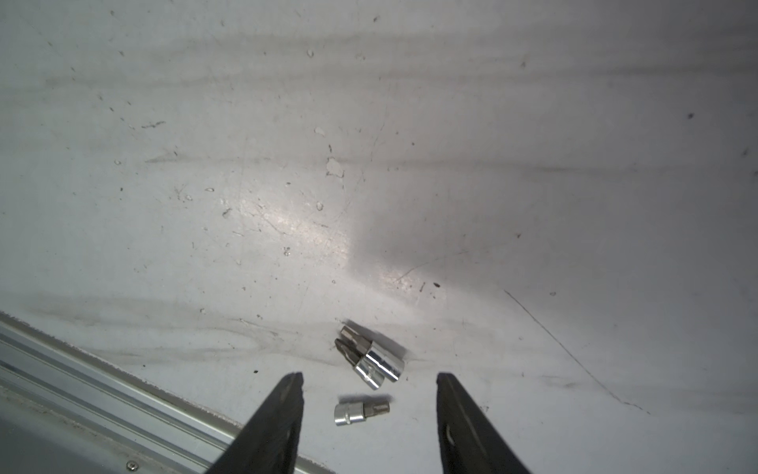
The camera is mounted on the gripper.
Prompt: How far sideways must you move the gripper to be aligned with the aluminium rail at x=82, y=369? A rough figure will do. Write numbers in words.
Response: Left eight inches

Prompt: If I'm looking through this camera, how far away is the aluminium rail at x=82, y=369? A rough figure will do. Write numbers in words.
Response: Seven inches

